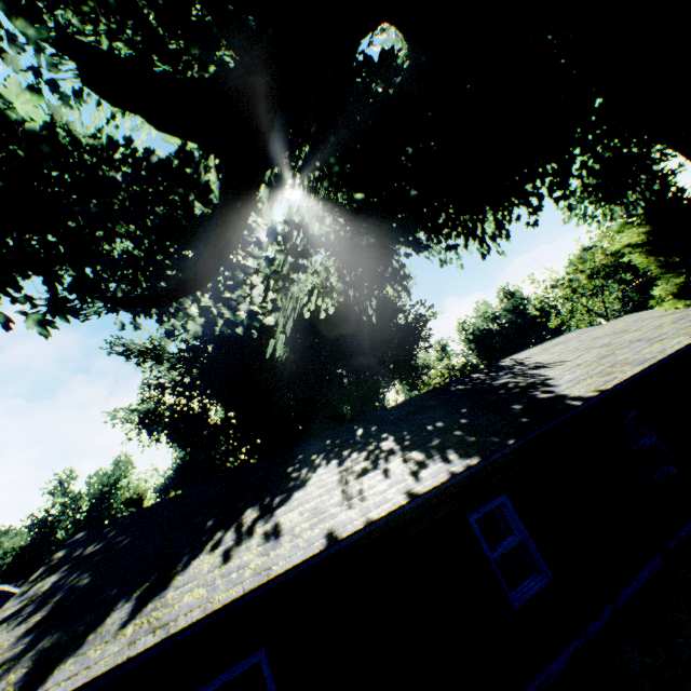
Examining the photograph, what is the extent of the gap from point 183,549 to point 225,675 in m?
1.95

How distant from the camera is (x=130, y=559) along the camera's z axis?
6191 millimetres

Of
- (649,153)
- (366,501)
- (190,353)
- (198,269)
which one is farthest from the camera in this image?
(190,353)

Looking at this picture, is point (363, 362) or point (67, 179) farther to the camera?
point (363, 362)

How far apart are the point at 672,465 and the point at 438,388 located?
6.74 m

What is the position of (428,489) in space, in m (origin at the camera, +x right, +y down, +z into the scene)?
(1.25, 2.19, 5.25)

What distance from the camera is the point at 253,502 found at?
7137mm

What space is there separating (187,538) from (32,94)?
7.14 metres

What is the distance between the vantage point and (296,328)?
25516 mm

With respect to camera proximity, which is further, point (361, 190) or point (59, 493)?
point (59, 493)

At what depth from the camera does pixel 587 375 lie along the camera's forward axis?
865 centimetres

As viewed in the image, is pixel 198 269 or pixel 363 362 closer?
pixel 198 269

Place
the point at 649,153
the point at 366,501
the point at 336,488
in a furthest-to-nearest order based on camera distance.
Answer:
the point at 649,153
the point at 336,488
the point at 366,501

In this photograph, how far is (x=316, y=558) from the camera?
4551mm

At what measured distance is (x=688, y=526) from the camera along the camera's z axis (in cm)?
770

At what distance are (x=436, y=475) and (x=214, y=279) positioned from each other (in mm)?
4527

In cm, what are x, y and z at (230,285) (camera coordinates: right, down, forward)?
(-180, -94, 539)

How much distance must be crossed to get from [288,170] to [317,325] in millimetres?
19216

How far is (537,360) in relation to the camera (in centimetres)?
1277

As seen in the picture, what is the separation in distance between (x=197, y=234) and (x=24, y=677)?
5.42m

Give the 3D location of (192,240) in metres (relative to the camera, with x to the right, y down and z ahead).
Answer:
(-2.01, -1.39, 4.55)

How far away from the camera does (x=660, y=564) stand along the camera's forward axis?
7035 millimetres

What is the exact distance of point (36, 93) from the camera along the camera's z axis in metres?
4.48
